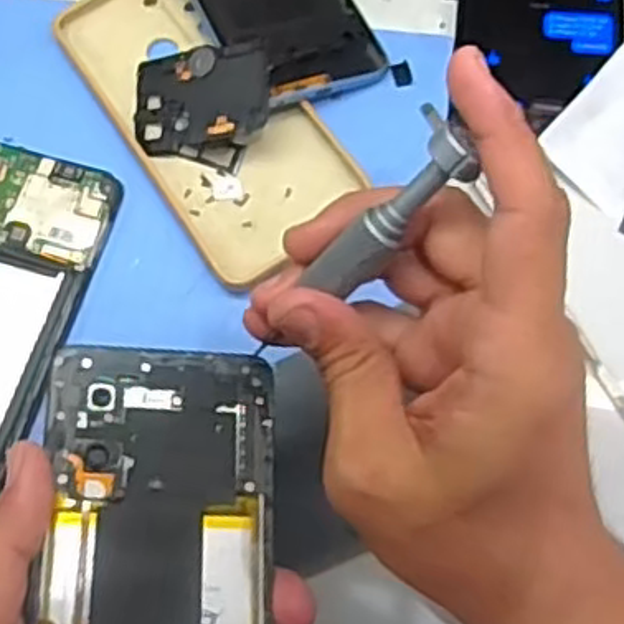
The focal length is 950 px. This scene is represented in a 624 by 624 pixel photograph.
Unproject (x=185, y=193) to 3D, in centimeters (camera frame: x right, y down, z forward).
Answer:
(-5.6, -5.3, 41.8)

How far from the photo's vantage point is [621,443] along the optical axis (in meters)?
0.401

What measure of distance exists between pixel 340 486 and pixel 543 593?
63mm

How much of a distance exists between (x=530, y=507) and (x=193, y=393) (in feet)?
0.386

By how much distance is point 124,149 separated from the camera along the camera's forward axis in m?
0.423

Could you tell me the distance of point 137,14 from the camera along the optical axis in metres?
0.447

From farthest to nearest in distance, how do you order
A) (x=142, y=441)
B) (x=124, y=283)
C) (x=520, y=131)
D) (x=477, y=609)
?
(x=124, y=283) → (x=142, y=441) → (x=477, y=609) → (x=520, y=131)

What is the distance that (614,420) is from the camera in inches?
15.83

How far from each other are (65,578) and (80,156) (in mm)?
195

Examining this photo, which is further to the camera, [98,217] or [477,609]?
[98,217]

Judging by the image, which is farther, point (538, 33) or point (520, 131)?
point (538, 33)

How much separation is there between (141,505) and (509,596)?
4.56 inches

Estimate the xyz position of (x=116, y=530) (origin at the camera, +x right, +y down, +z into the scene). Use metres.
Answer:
(-0.062, 0.068, 0.309)

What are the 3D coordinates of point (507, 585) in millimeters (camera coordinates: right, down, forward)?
(54, 75, 279)

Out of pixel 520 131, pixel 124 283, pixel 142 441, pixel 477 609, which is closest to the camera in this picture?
pixel 520 131

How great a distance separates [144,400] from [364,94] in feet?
0.603

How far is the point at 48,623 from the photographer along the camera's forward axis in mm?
295

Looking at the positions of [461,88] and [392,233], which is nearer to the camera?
[461,88]

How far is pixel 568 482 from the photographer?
0.909ft

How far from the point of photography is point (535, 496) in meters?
0.269

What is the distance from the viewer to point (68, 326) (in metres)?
0.400

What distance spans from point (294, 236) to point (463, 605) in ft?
0.393

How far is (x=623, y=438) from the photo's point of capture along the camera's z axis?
401 millimetres
